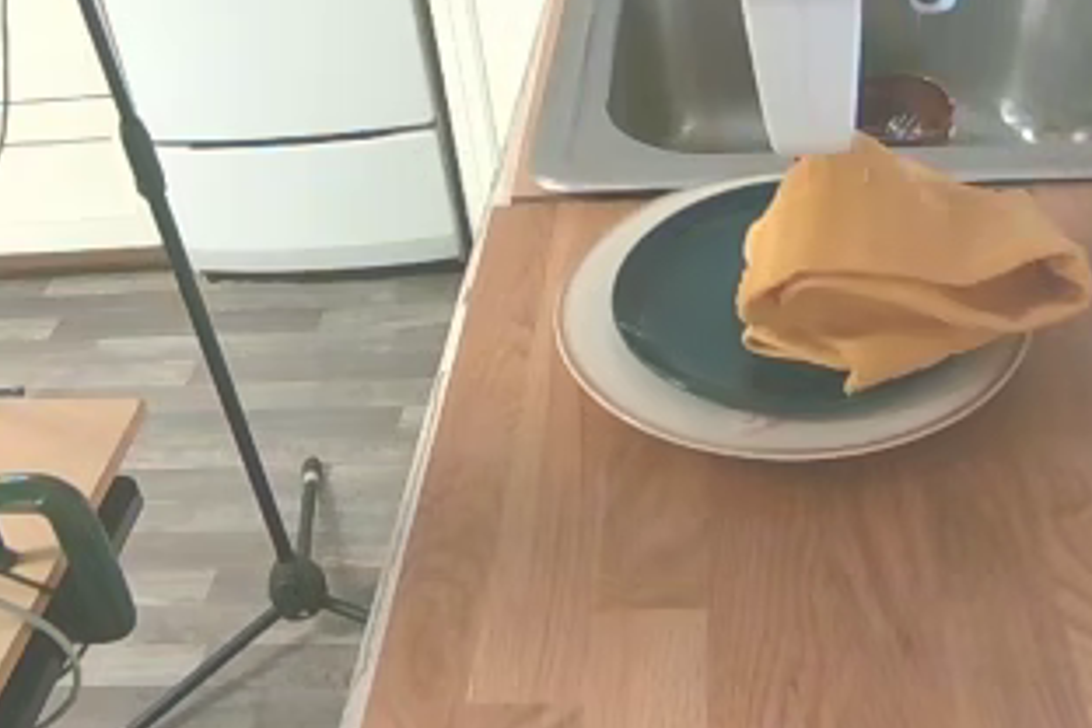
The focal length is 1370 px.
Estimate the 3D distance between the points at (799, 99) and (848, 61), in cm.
2.7
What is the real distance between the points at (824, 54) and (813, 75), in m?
0.010
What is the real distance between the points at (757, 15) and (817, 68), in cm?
3.4
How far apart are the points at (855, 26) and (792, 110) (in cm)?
4.5
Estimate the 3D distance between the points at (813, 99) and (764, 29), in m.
0.037
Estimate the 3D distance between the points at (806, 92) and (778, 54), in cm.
2.1
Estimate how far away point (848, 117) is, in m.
0.595
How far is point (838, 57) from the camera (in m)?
0.585
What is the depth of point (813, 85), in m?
0.591
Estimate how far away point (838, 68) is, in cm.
58.7
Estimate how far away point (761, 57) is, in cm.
59.1
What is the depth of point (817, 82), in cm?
59.0
